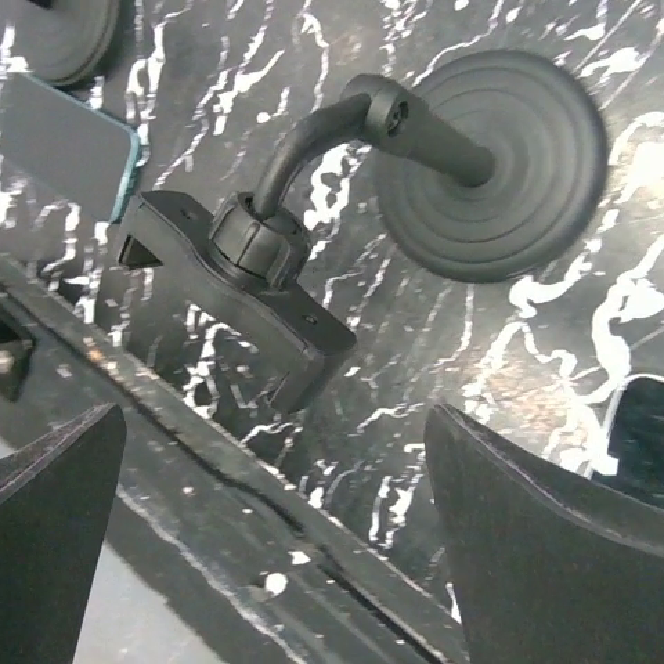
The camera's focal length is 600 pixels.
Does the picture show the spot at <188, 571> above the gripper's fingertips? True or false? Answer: false
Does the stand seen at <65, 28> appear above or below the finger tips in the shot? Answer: above
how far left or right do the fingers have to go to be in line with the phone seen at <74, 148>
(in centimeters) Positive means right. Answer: -15.5
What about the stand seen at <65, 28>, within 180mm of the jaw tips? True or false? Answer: false
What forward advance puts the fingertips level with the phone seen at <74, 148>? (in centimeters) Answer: 31.7
